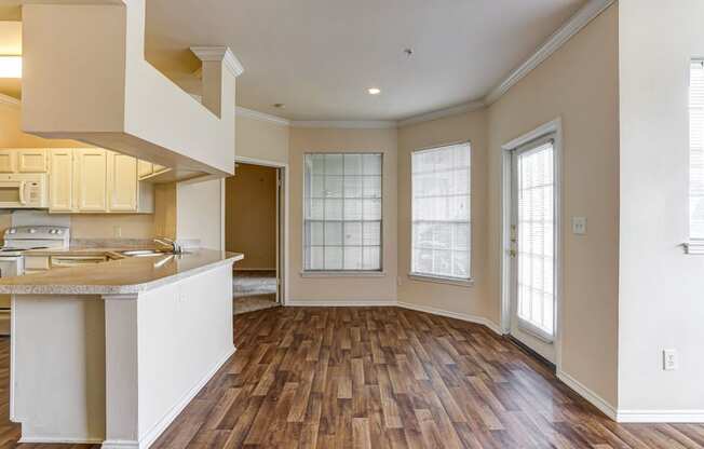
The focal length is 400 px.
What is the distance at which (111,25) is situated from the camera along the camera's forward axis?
6.31 ft

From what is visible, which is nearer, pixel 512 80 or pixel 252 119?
pixel 512 80

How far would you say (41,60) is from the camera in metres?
1.89

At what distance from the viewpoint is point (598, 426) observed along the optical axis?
240 centimetres

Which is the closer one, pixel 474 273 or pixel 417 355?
pixel 417 355

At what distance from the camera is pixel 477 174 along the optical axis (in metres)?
4.92

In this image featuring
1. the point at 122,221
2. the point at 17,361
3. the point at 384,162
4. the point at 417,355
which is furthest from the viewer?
the point at 384,162

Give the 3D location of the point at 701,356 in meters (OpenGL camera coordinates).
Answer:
(2.15, -0.81, -2.44)

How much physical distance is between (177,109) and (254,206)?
7281mm

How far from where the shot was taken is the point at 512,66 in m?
3.79

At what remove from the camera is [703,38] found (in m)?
2.44

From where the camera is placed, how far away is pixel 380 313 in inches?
212

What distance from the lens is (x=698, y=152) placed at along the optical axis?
245cm

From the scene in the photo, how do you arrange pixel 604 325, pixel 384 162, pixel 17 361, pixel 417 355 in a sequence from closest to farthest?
pixel 17 361, pixel 604 325, pixel 417 355, pixel 384 162

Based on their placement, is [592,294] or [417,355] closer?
[592,294]

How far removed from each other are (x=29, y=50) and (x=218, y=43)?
165 cm

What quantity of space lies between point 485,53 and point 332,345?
3103mm

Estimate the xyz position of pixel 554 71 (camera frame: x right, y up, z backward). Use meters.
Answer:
(1.66, 1.26, -3.25)

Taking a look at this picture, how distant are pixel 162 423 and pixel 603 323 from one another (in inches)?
112

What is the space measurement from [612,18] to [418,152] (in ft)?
10.5

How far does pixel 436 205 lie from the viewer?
5.43 m

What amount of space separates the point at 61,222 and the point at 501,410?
5.25 meters

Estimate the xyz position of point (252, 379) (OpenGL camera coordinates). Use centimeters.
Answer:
(-79, -122, -312)
